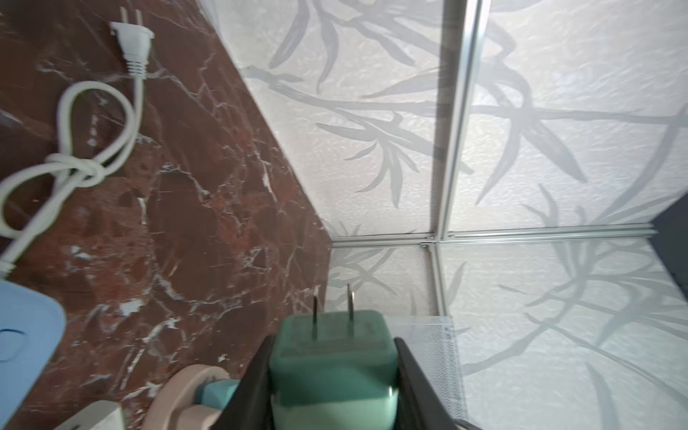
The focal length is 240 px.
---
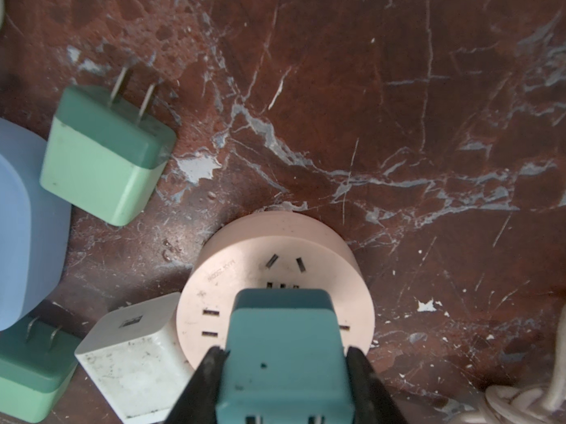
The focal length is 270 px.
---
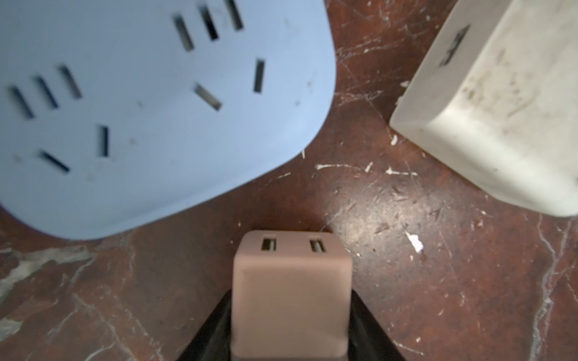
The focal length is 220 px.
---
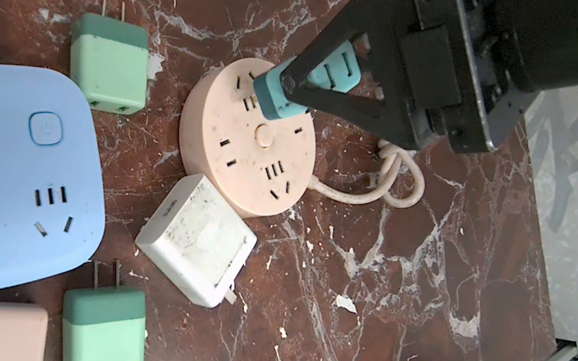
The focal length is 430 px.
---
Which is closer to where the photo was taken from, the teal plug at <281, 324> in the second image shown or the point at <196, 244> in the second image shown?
The teal plug at <281, 324> in the second image shown.
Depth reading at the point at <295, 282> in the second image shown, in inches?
Roughly 5.2 inches.
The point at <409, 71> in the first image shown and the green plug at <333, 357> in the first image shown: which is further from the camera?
The point at <409, 71> in the first image shown.
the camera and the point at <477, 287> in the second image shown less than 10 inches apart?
Yes.
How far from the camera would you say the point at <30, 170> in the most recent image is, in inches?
Roughly 7.2 inches.
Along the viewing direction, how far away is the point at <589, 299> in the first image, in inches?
Roughly 25.9 inches.
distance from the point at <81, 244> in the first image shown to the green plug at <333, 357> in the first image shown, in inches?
Roughly 10.2 inches.
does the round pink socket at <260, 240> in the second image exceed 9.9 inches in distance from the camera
No.
